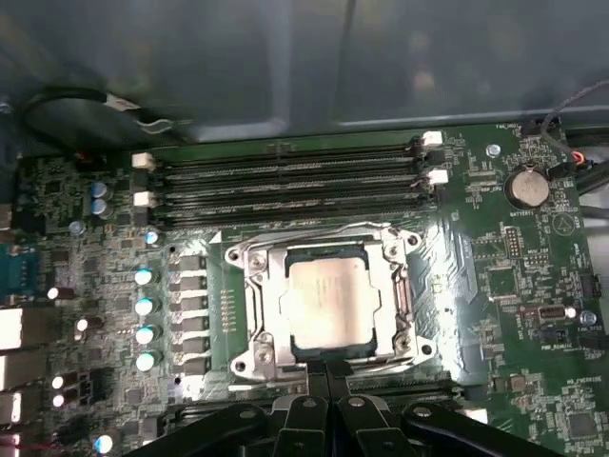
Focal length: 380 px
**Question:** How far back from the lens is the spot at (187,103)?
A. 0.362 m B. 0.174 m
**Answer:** B.

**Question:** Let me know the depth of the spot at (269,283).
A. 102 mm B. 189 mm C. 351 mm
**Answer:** B.

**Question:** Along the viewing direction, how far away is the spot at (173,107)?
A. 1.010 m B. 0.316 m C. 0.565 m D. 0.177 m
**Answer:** D.

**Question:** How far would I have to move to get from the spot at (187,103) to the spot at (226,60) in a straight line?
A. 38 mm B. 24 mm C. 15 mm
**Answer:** A.

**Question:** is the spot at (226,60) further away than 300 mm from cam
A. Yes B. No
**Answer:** B.

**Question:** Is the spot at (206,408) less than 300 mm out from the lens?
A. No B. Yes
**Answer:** B.

